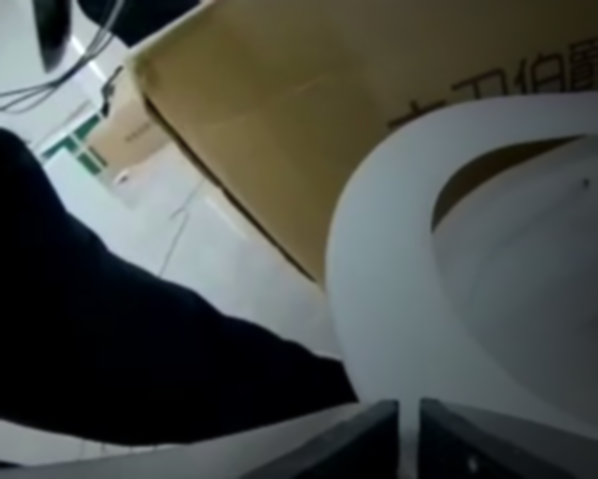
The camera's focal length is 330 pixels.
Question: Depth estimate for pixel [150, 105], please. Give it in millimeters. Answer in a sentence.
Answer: The camera is 357 mm from pixel [150, 105].

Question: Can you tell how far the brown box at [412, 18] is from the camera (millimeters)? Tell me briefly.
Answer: Approximately 284 mm.

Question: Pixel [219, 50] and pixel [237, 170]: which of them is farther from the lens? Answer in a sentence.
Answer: Pixel [237, 170] sits farther back.

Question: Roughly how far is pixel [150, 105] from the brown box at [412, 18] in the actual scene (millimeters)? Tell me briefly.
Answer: 292 mm

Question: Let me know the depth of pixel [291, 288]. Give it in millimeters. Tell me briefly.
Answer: Looks like 1084 mm.

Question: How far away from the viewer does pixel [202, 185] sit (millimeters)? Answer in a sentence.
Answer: It's roughly 1862 mm from the lens.

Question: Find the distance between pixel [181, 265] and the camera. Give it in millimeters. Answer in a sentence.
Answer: That's 1517 mm.

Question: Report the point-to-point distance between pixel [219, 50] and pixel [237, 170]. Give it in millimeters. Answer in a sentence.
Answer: That's roughly 139 mm.

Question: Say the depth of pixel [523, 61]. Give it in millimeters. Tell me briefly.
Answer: Maybe 297 mm.

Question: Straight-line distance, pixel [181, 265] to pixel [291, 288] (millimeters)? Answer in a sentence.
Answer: My estimate is 668 mm.

